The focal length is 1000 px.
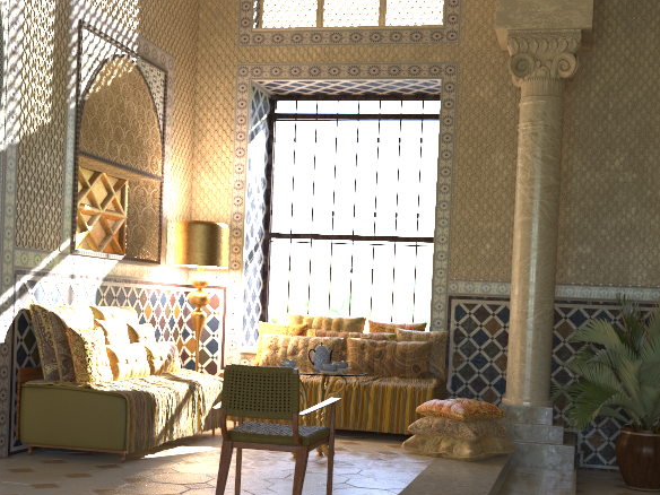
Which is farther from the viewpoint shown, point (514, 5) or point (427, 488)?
point (514, 5)

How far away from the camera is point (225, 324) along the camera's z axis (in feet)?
48.6

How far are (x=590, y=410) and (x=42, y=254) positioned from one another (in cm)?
639

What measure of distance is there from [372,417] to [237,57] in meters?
5.78

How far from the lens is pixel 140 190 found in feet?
45.2

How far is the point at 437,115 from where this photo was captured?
50.0 feet

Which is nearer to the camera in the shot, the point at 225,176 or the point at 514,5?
the point at 514,5

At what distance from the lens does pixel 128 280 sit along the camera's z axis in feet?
42.9

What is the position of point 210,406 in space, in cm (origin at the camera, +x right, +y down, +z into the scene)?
(-147, 196, 1230)

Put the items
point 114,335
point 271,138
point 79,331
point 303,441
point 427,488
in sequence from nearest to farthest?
point 303,441
point 427,488
point 79,331
point 114,335
point 271,138

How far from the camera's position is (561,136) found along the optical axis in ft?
43.0

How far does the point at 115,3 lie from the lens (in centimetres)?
1267

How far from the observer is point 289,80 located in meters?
14.9

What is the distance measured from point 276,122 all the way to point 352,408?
17.6ft

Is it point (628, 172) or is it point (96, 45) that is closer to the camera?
point (96, 45)

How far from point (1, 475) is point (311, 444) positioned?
10.3 feet

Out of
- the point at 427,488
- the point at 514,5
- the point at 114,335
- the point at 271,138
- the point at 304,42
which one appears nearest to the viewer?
the point at 427,488

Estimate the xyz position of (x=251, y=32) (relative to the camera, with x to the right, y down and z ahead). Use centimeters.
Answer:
(-114, -313, 1503)

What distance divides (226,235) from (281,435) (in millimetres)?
6350

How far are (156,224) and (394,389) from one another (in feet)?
13.2

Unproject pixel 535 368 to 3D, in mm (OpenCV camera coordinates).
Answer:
(2654, 1570, 12790)

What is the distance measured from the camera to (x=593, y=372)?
1215 centimetres

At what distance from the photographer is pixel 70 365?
416 inches
